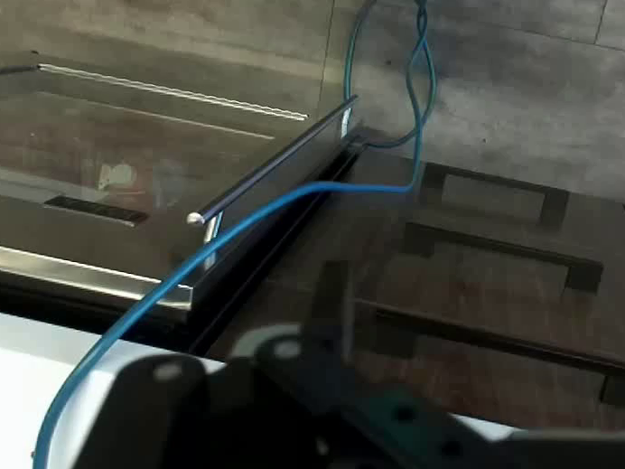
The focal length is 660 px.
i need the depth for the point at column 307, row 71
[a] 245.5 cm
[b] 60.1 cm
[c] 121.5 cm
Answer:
c
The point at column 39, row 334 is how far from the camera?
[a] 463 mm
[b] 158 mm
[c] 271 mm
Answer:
a
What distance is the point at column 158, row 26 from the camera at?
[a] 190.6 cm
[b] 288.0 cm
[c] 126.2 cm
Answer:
c
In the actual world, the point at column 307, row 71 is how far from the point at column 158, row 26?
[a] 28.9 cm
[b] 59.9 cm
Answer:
a
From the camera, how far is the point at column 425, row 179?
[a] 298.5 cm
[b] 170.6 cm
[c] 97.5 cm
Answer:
c
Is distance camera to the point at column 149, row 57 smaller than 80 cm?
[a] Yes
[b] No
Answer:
b
